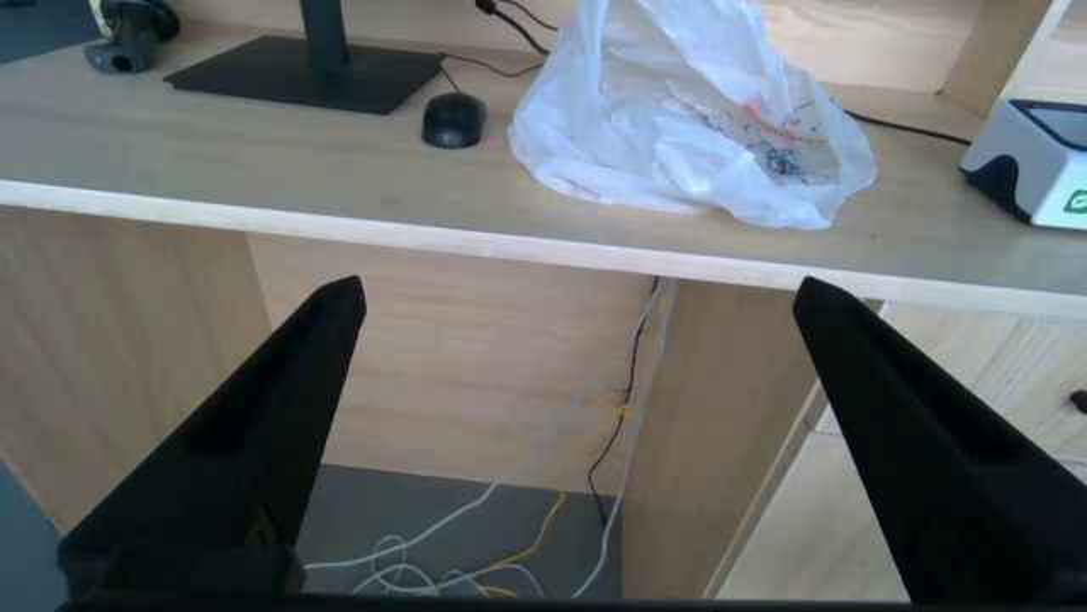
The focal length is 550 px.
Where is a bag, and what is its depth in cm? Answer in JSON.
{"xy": [670, 119], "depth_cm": 34.8}
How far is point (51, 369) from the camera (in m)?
0.611
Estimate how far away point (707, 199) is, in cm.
36.3
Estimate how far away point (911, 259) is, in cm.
37.8
